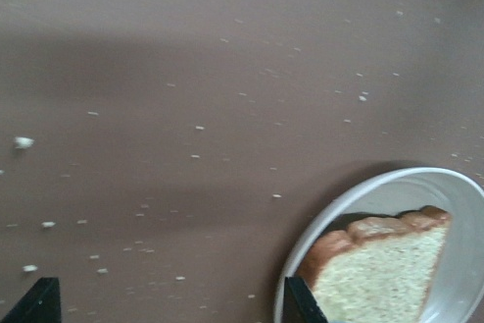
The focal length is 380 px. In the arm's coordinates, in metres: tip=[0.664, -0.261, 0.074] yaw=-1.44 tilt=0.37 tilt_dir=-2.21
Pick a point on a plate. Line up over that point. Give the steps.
Plate: at (468, 190)
Where the gripper would land: (144, 197)
Gap right in the image ≈ 0.264 m
Gap up in the image ≈ -0.032 m
Image right, in the arm's axes = (cos(yaw), sin(yaw)) = (cos(-1.44), sin(-1.44)) = (0.130, -0.991)
Image up, in the arm's axes = (-sin(yaw), cos(yaw)) = (0.991, 0.130)
Move = gap right × image right + gap up × image up = 0.264 × (0.130, -0.991) + (-0.032) × (0.991, 0.130) = (0.003, -0.266) m
New position = tip + move = (0.664, -0.261) + (0.003, -0.266) = (0.667, -0.527) m
Distance to move = √(0.003² + (-0.266)²) = 0.266 m
Already lined up (within 0.02 m)? 0.266 ≥ 0.02, so no
